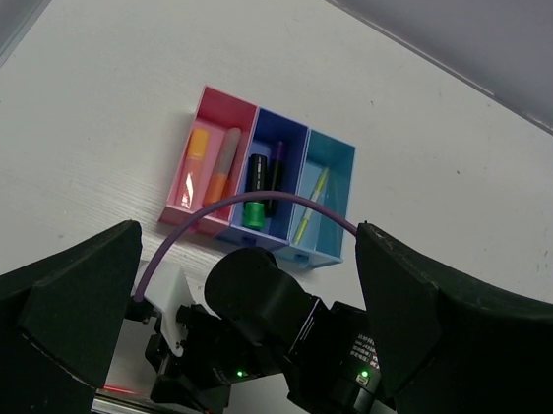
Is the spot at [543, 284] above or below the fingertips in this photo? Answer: below
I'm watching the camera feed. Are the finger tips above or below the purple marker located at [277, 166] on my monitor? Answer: below
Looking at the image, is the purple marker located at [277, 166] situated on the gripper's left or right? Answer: right
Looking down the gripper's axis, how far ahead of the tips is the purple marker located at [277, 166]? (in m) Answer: roughly 0.282 metres
